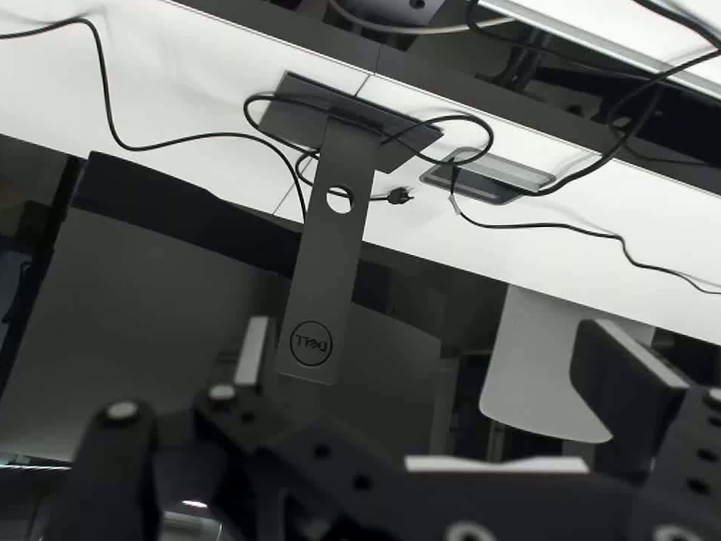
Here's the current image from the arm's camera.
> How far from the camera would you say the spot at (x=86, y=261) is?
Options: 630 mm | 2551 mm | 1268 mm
630 mm
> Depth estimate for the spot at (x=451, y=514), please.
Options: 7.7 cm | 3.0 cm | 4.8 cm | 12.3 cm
7.7 cm
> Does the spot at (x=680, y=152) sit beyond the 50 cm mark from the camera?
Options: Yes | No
Yes
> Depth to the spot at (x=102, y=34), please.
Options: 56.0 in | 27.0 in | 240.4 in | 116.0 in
27.0 in
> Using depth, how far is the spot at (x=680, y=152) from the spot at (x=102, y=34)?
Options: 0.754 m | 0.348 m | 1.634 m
0.754 m
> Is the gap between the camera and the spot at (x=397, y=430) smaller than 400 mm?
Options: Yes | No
No
